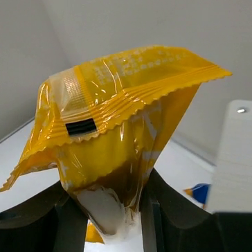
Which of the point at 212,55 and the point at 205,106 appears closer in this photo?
the point at 212,55

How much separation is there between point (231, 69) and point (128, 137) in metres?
0.460

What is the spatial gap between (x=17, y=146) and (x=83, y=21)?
48.7cm

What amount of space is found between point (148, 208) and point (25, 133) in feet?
3.240

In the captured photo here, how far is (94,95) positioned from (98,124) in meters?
0.011

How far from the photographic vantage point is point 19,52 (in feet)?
3.111

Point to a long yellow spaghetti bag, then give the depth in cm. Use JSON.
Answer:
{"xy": [113, 111], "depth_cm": 8.9}

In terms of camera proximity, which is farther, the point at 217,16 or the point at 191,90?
the point at 217,16

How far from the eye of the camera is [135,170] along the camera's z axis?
0.100m

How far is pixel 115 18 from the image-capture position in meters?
0.673

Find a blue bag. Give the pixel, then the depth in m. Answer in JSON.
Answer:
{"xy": [199, 192], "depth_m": 0.512}

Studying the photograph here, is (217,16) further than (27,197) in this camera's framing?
No

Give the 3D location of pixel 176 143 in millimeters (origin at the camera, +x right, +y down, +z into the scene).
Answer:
(153, 53, 819)

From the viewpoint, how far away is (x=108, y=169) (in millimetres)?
96

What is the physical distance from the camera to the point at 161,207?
0.081 m

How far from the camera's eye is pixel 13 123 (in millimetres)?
1052

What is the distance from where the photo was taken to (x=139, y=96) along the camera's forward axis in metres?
0.090

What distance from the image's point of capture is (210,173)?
72.5 centimetres

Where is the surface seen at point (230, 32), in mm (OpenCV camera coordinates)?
(173, -154, 448)
